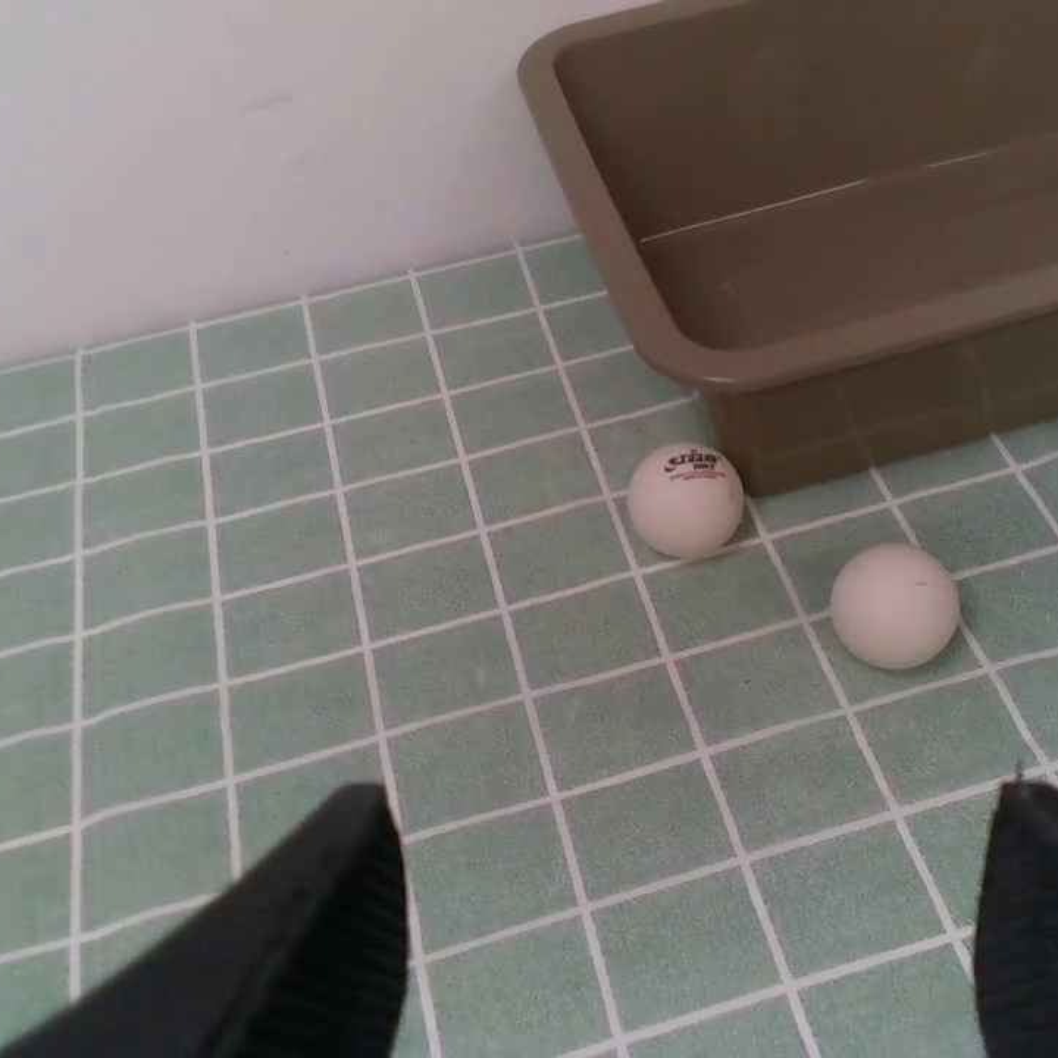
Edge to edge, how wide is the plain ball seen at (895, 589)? Approx. 3.9 centimetres
